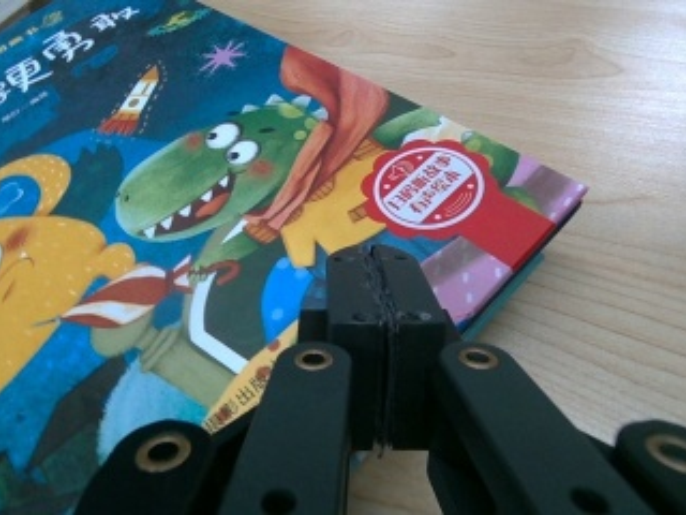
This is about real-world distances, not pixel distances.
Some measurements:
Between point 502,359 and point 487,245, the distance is 43 millimetres.
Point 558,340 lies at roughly 133 millimetres from the camera.
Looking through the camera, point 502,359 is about 71 millimetres away.
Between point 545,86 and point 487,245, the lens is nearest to point 487,245.
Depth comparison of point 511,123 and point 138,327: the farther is point 511,123.
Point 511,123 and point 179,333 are 146 millimetres apart.
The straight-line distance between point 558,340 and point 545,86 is 110 millimetres.
